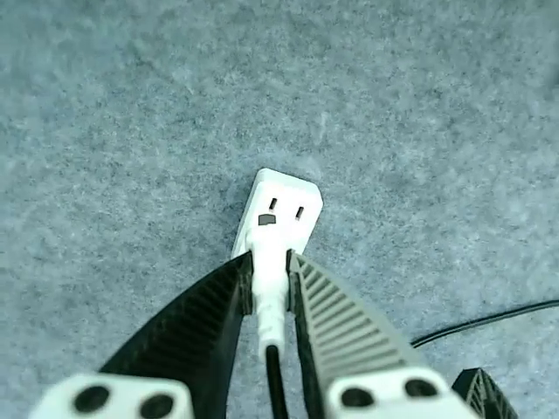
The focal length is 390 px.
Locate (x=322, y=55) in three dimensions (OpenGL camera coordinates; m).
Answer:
(0.018, 0.065, -0.167)

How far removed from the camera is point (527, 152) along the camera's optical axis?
18.7cm

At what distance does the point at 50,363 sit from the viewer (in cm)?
20.8

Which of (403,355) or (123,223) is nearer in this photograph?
(403,355)

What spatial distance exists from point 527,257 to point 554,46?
0.338ft

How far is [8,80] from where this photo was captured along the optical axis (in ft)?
0.527

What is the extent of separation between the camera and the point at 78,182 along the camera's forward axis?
177 millimetres

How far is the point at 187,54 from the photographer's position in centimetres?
16.3

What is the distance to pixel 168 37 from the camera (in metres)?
0.160

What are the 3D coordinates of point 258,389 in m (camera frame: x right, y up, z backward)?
(-0.012, -0.102, -0.225)

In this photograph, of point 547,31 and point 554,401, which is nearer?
point 547,31

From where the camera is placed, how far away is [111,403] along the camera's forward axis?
70 mm

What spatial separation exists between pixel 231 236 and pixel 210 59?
8.0 centimetres

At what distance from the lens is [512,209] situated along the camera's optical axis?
0.646ft

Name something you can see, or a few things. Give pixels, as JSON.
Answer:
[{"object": "outlet socket", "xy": [281, 209]}]

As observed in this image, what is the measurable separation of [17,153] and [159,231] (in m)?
0.068

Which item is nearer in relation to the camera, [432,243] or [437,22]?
[437,22]

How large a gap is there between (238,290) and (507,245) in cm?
15.5
